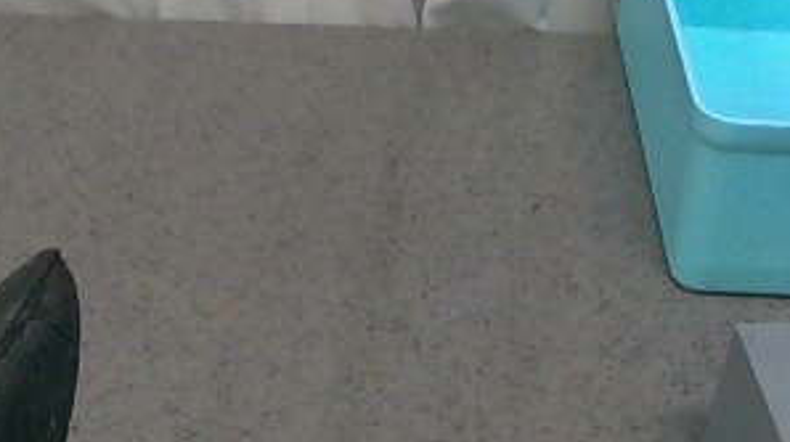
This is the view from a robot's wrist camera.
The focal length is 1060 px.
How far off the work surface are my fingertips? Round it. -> 27 cm
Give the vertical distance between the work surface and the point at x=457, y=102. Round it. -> 0 cm
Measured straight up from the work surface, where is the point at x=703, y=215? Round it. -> 5 cm
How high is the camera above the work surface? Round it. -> 34 cm
